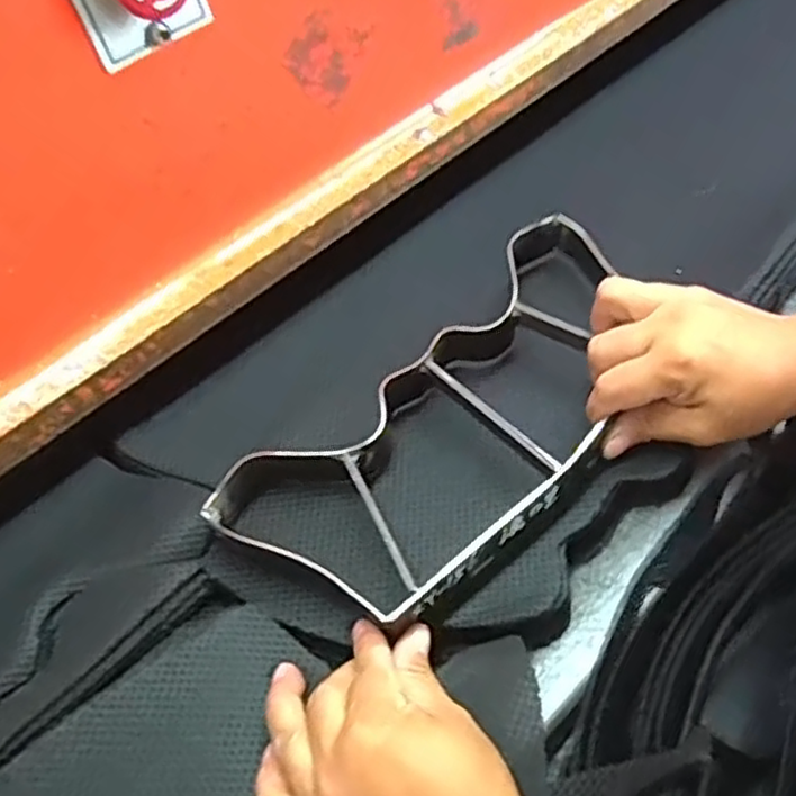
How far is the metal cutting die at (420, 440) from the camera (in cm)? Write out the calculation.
Opposite edges: (228, 539), (593, 238)
True size ≈ 27.0 cm
Apparent size = √((593 - 228)² + (539 - 238)²) = 473 px
Focal length ≈ 780 px
Depth = focal length · true size / apparent size = 780 · 27.0 / 473 = 44.5 cm
